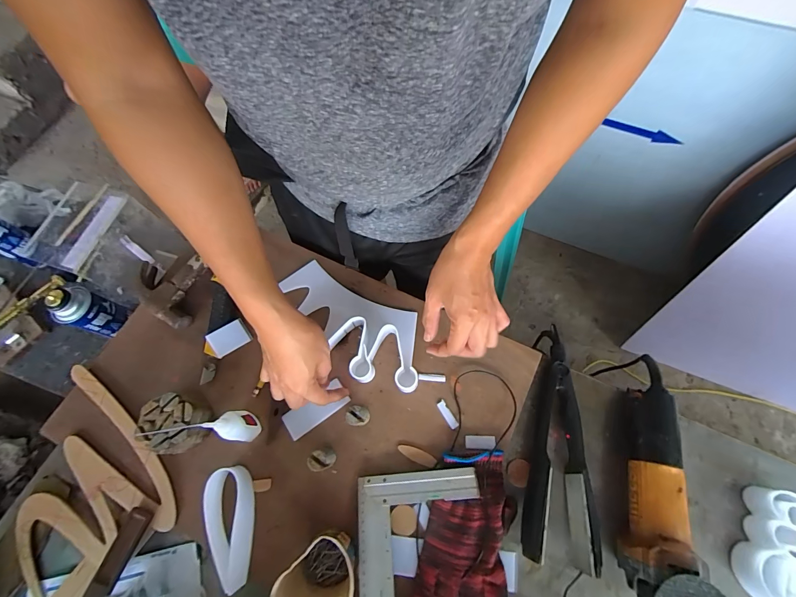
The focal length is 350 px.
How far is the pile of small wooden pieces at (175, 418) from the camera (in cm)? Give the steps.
Edges: (138, 418), (211, 418)
Real size ≈ 9.8 cm
Size in pixels = 211 - 138 = 73 px
Distance from the camera = focal length · real size / size in pixels = 350 · 9.8 / 73 = 47.0 cm
